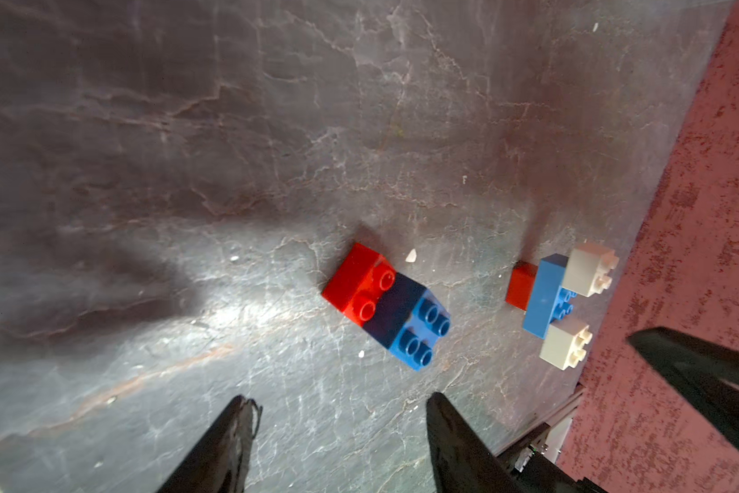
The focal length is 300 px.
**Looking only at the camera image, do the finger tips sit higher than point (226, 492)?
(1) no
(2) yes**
2

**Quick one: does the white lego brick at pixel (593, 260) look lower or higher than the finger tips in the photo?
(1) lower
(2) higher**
2

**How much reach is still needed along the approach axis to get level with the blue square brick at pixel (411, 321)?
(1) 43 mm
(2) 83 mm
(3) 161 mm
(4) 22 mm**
1

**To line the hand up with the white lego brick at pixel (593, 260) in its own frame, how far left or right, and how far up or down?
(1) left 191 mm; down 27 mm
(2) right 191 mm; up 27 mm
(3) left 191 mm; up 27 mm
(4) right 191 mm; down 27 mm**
4

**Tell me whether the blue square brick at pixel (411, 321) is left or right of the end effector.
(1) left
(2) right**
2

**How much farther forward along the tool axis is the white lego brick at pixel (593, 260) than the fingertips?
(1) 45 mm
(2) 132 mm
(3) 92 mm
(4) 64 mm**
2

